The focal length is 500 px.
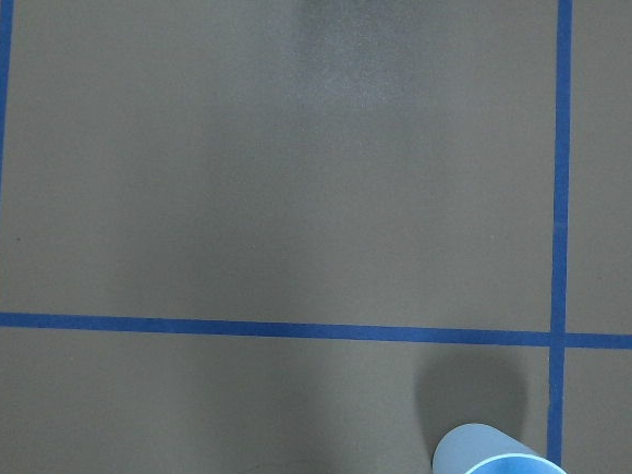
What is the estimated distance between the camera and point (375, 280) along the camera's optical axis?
34.6cm

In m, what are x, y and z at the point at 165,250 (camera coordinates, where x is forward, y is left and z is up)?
(0.353, 0.105, -0.009)

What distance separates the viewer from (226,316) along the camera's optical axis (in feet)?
1.146

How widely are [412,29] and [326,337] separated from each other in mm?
222

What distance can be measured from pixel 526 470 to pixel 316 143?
255mm

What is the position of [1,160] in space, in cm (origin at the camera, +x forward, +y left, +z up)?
(36.1, 22.4, 5.4)

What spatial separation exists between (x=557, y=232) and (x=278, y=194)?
194mm

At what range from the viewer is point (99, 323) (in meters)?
0.353

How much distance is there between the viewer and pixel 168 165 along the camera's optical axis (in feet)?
1.164

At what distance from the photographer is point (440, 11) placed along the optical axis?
351 mm

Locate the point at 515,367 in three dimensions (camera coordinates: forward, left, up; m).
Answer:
(0.340, -0.136, -0.089)

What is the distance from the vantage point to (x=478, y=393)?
0.340 metres

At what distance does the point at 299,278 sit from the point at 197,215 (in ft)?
0.274

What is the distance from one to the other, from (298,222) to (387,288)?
7.6 centimetres

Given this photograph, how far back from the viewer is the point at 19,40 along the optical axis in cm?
36.3

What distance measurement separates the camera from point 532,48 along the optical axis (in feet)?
1.138

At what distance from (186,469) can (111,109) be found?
0.842 ft

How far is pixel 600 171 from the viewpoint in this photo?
0.342 m
